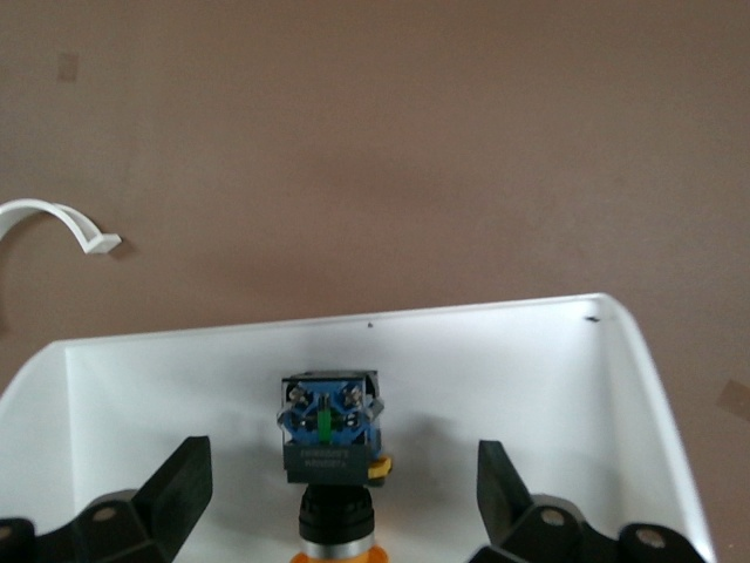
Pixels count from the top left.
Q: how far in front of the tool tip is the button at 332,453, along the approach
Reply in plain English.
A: Along the gripper's pointing direction, the button at 332,453 lies ahead of the fingertips by 6 millimeters.
